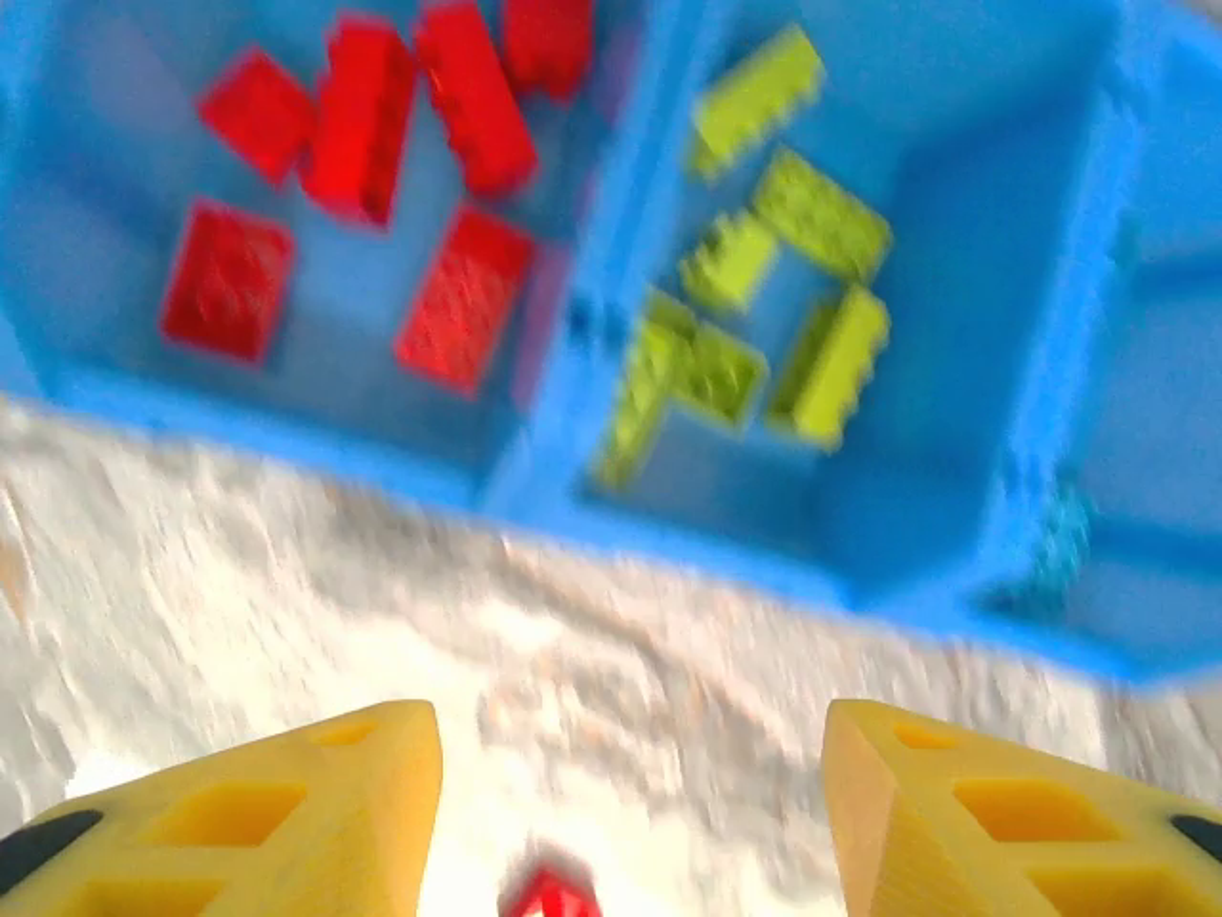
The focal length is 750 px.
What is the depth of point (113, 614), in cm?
27.5
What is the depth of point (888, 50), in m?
0.299
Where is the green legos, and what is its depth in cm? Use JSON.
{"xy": [737, 262], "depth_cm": 29.8}
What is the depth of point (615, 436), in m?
0.294
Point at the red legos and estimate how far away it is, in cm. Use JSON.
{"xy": [344, 172], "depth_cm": 25.9}
